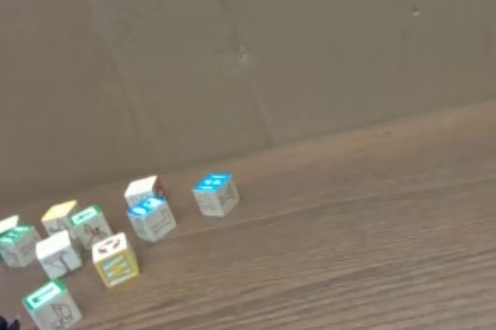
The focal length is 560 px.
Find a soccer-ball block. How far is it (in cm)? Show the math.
Position in the image: (52, 308)
Edge pixels: (39, 288), (64, 329)
Apparent size = √((64 - 39)² + (329 - 288)²) = 48 px
Physical size ≈ 3.8 cm
Depth = focal length × physical size / apparent size = 560 × 3.8 / 48 = 44.3 cm
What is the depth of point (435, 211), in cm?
45.0
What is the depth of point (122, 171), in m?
0.70
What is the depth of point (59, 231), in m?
0.58
